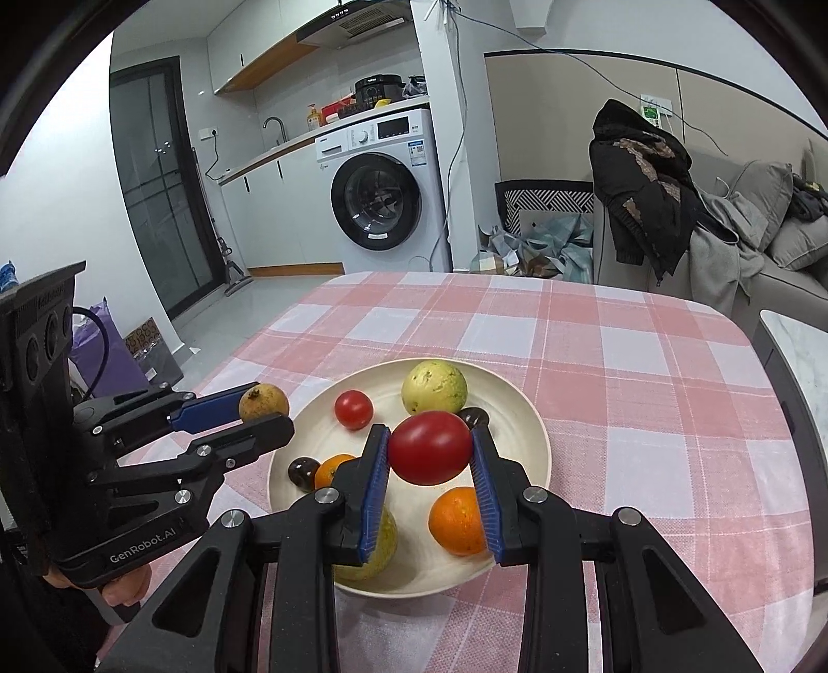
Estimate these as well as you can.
Input: depth check: the red tomato at (x=429, y=447) vs the plate, which is farther
Output: The plate
Input: Judging by the image, how wide do you think the red tomato at (x=429, y=447) is?
Output: 30 millimeters
